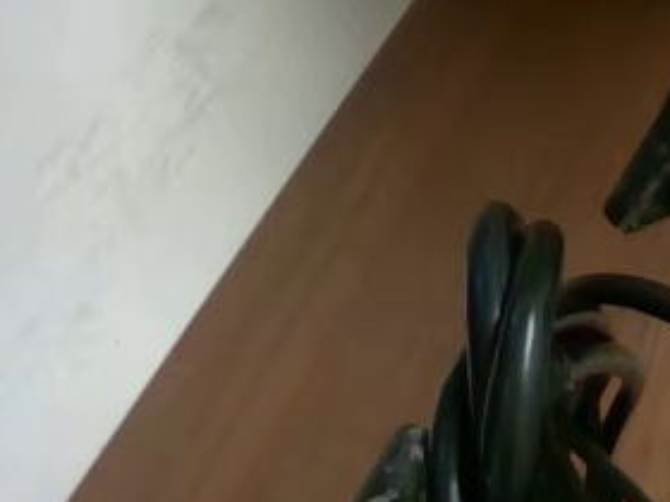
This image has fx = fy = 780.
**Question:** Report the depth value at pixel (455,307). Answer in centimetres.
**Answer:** 63.0 centimetres

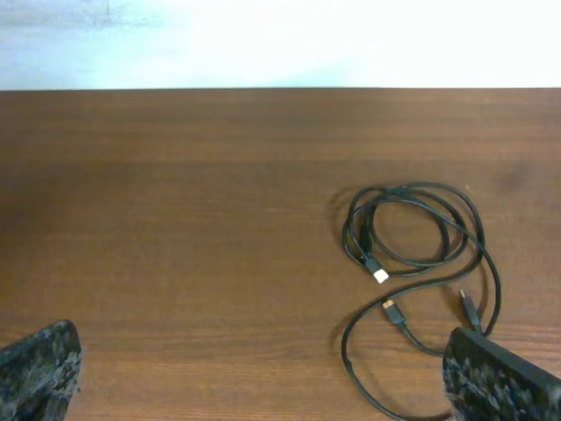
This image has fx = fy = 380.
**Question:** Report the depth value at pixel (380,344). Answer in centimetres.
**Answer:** 43.2 centimetres

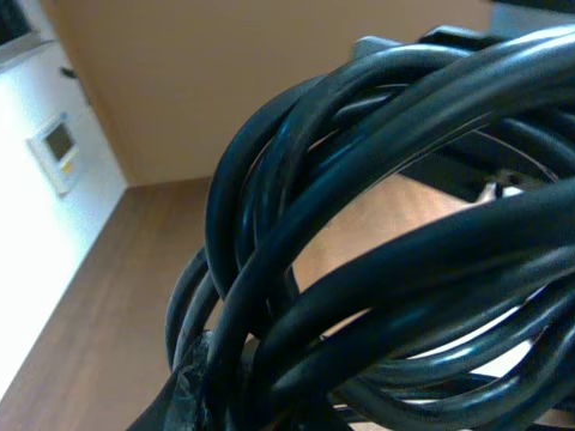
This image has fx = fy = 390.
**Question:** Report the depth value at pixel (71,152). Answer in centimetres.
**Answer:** 74.9 centimetres

